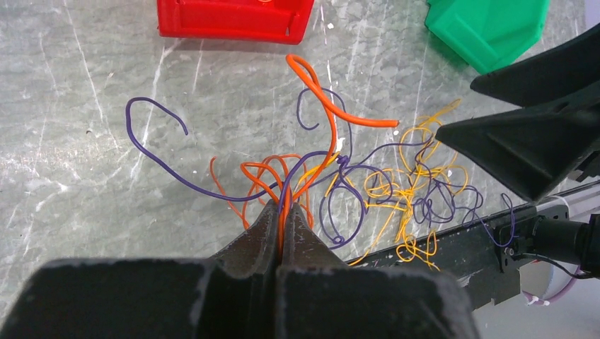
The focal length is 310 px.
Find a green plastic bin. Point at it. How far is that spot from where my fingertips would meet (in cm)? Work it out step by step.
Where the fingertips would meet: at (286, 207), depth ~ 14.9 cm
Green plastic bin: at (490, 30), depth ~ 42.8 cm
Ahead = object depth - fingertip depth = 42.8 - 14.9 = 27.9 cm
Right of the fingertips ~ 27.7 cm
Down from the fingertips ~ -21.8 cm
Straight-line distance = sqrt(ahead**2 + right**2 + down**2) = sqrt(27.9**2 + 27.7**2 + (-21.8)**2) = 45.0 cm
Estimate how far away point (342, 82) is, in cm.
33.2
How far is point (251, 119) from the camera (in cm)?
28.7
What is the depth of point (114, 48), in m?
0.238
